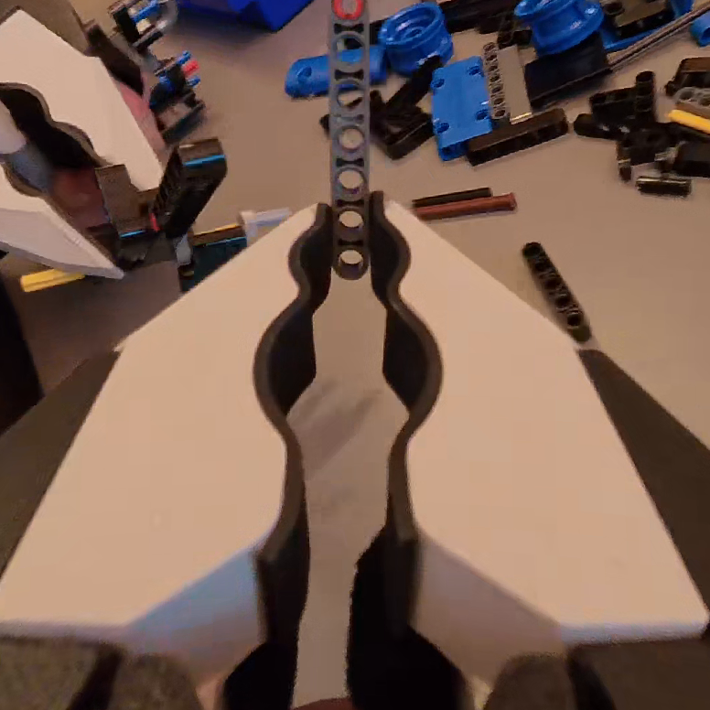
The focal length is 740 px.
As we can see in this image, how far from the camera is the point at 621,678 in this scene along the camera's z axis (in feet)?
0.207

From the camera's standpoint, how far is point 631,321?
8.49 inches

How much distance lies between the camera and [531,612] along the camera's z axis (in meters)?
0.067

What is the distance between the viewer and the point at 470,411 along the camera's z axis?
0.086m

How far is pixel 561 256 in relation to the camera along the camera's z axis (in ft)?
0.789

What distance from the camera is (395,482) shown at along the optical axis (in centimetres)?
7.9

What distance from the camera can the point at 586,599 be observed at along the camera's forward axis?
0.224 ft

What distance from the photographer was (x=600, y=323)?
0.220 meters

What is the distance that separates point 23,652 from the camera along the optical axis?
0.210 feet
